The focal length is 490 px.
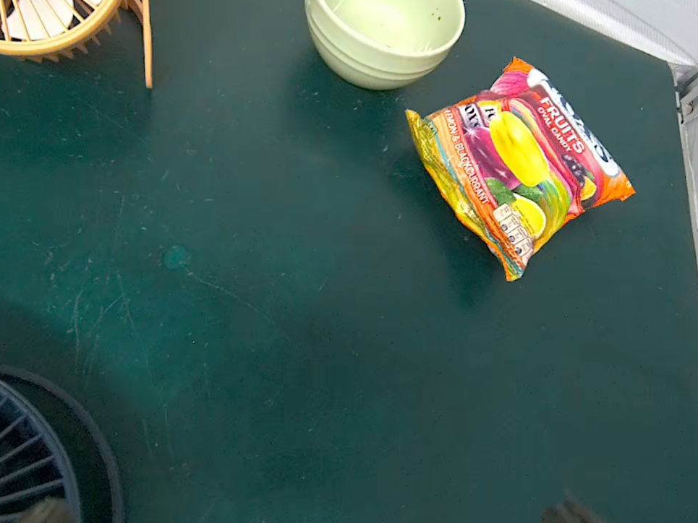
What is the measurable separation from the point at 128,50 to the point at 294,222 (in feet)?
0.57

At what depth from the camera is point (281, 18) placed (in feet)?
1.33

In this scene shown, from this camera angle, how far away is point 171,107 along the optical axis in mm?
334

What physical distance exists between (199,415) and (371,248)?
154mm

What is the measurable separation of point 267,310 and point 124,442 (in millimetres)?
105

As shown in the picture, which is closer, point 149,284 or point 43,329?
point 43,329

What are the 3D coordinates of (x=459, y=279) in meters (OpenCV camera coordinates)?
(0.076, 0.012, 0.356)

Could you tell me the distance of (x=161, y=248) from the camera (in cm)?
29.0

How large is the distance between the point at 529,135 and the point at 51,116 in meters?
0.33

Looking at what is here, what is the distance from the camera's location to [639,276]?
1.363 ft

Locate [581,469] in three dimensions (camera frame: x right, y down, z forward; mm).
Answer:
(144, 123, 327)

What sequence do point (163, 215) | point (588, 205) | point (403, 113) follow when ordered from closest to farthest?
point (163, 215) < point (588, 205) < point (403, 113)

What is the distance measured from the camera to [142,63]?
1.117 ft

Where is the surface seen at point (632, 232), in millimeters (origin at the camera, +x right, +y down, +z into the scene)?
(233, -23, 435)

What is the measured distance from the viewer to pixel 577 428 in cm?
33.8

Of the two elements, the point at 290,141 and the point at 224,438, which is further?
the point at 290,141

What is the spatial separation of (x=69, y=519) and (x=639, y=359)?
0.39 metres

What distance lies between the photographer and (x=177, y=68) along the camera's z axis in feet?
1.15

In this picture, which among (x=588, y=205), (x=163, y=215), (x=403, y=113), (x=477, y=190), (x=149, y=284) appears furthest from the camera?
(x=403, y=113)

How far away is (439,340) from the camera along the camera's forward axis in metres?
0.33

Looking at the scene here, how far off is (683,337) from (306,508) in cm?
31.9

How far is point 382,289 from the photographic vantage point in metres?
0.33

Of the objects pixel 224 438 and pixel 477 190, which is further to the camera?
pixel 477 190
